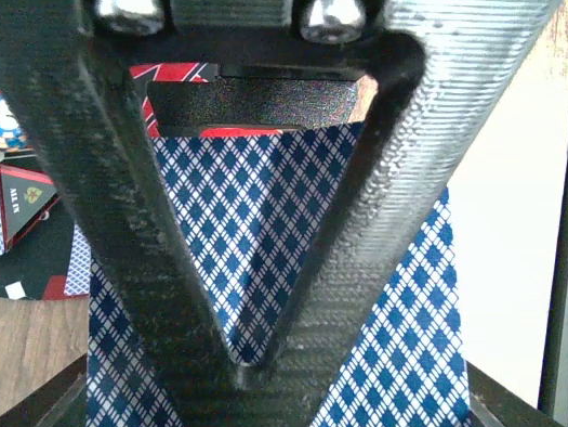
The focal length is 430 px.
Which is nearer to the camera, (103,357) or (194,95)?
(103,357)

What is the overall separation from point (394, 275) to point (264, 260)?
21 mm

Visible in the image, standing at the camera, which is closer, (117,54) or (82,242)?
(117,54)

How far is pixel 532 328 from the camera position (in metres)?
0.262

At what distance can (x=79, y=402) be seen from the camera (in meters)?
0.069

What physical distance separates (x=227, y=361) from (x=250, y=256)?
0.018 meters

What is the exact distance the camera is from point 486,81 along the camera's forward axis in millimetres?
47

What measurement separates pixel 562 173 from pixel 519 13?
277 millimetres

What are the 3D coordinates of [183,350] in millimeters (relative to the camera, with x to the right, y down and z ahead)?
(-14, 19, 59)

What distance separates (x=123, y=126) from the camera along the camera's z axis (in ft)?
0.164

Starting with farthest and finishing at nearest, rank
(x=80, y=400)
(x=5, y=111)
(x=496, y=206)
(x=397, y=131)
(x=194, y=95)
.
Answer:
(x=5, y=111) → (x=496, y=206) → (x=194, y=95) → (x=80, y=400) → (x=397, y=131)

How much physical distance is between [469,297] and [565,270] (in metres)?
0.060

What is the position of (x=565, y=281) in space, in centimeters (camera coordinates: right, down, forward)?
(17.1, 4.1, 26.5)

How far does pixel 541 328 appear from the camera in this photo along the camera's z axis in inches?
10.30

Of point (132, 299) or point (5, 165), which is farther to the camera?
point (5, 165)

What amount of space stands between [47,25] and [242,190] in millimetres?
40

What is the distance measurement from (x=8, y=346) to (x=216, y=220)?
0.297 meters

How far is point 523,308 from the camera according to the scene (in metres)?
0.264

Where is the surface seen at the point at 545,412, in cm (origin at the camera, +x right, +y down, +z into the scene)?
(15.2, 11.5, 25.5)

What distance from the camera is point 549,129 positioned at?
281mm

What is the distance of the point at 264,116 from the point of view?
0.427 feet

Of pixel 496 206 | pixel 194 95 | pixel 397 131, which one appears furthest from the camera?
pixel 496 206

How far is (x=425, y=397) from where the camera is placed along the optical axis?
0.219ft
